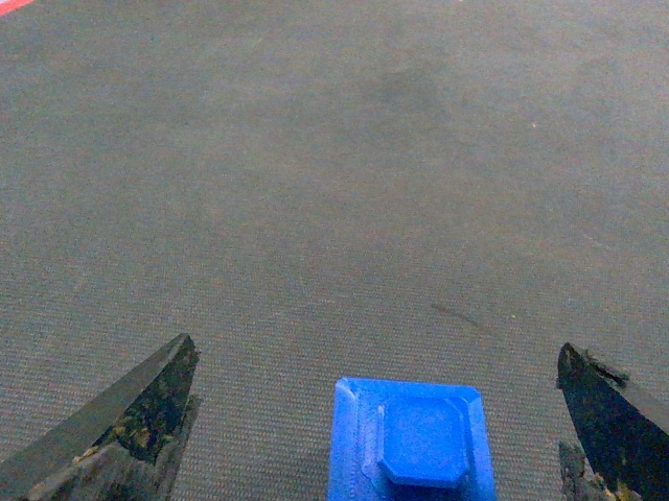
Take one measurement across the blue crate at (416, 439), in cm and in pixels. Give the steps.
Actual size ≈ 4.0 cm
Opposite edges: (331, 439), (486, 439)
Apparent size = 486 − 331 = 155 px
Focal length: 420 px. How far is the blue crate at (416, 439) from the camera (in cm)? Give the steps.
Depth = focal length × actual size ÷ apparent size = 420 × 4.0 ÷ 155 = 10.8 cm
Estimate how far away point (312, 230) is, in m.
0.281
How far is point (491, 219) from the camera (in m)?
0.298
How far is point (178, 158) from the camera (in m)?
0.336
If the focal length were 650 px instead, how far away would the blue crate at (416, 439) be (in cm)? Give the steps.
Depth = focal length × actual size ÷ apparent size = 650 × 4.0 ÷ 155 = 16.8 cm
